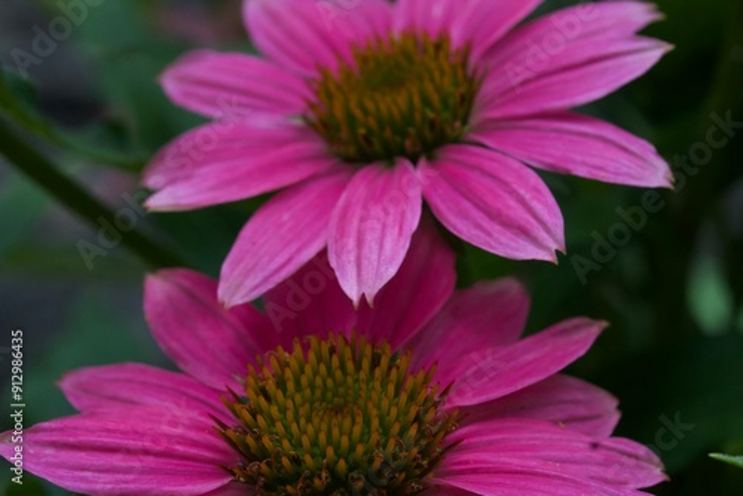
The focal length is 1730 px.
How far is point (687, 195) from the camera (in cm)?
36.3
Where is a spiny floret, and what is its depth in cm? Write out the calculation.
Location: (394, 98)
Edges: (309, 125), (476, 74)
Size in the image = sqrt((476 - 309)^2 + (125 - 74)^2) = 175 px
Real size: about 3.2 cm
Depth = focal length * real size / size in the image = 1730 * 3.2 / 175 = 31.6 cm
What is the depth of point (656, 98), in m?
0.38
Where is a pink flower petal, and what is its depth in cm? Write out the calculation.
Location: (577, 149)
Edges: (474, 129), (669, 170)
Size in the image = sqrt((669 - 474)^2 + (170 - 129)^2) = 199 px
Real size: about 3.4 cm
Depth = focal length * real size / size in the image = 1730 * 3.4 / 199 = 29.6 cm
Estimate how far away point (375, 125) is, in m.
0.31
